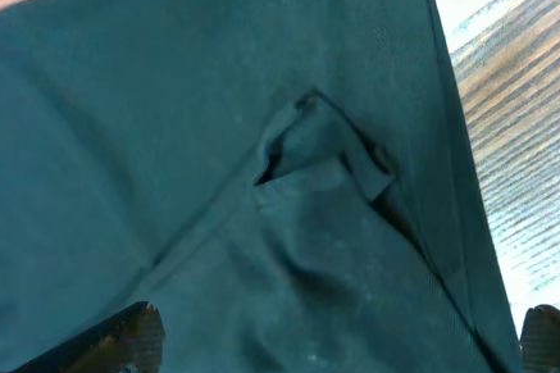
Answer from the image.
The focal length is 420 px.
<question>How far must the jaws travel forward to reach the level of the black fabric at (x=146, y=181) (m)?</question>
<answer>0.11 m</answer>
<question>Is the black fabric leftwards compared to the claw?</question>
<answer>yep</answer>
